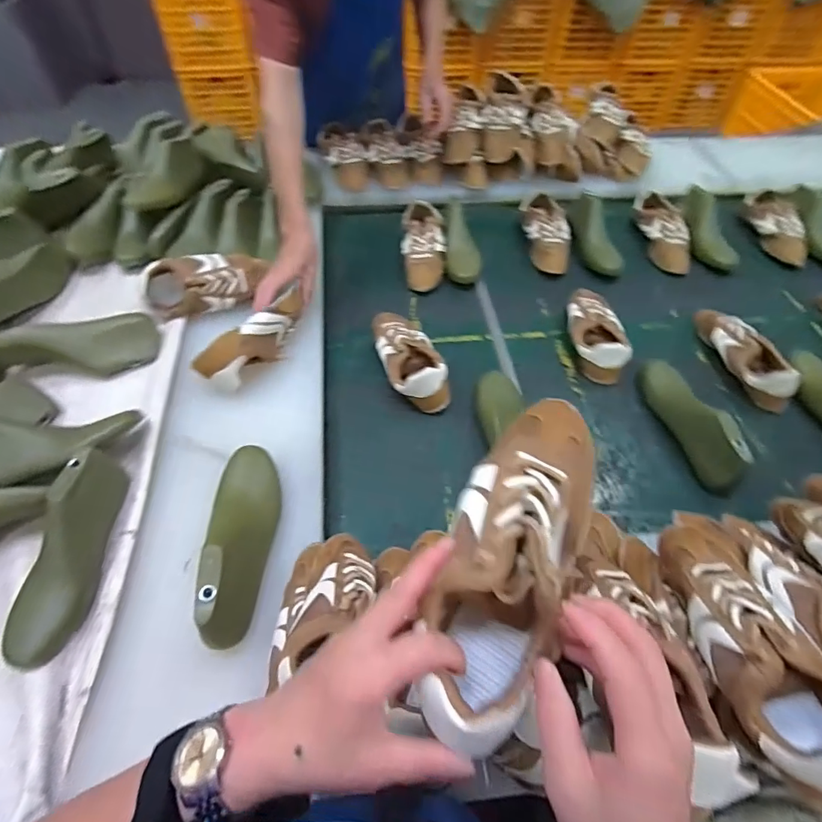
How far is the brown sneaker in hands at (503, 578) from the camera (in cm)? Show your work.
Edge pixels: (553, 398), (463, 757)
Physical span across the line of sight ≈ 23.6 cm
Span in the image = sqrt((553 - 463)^2 + (757 - 398)^2) = 370 px
Focal length ≈ 470 px
Depth = focal length * physical span / span in the image = 470 * 23.6 / 370 = 30.0 cm
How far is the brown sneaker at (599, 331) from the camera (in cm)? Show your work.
Edge pixels: (582, 289), (612, 385)
Physical span across the line of sight ≈ 18.3 cm
Span in the image = sqrt((612 - 582)^2 + (385 - 289)^2) = 101 px
Depth = focal length * physical span / span in the image = 470 * 18.3 / 101 = 85.2 cm
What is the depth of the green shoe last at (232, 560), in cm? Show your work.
Edge pixels: (263, 449), (209, 648)
Physical span across the line of sight ≈ 24.2 cm
Span in the image = sqrt((263 - 209)^2 + (648 - 449)^2) = 206 px
Depth = focal length * physical span / span in the image = 470 * 24.2 / 206 = 55.2 cm
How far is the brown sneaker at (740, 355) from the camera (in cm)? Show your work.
Edge pixels: (697, 311), (786, 407)
Physical span across the line of sight ≈ 23.0 cm
Span in the image = sqrt((786 - 697)^2 + (407 - 311)^2) = 131 px
Depth = focal length * physical span / span in the image = 470 * 23.0 / 131 = 82.5 cm
